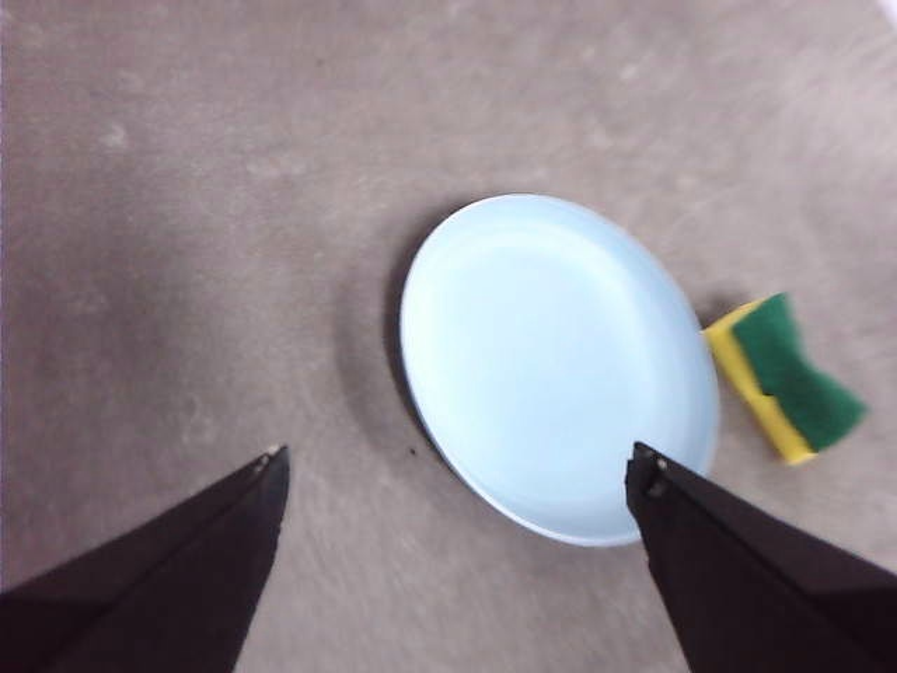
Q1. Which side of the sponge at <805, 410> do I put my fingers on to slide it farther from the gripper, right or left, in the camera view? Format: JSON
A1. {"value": "left"}

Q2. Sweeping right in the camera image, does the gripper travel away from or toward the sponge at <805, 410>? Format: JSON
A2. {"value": "toward"}

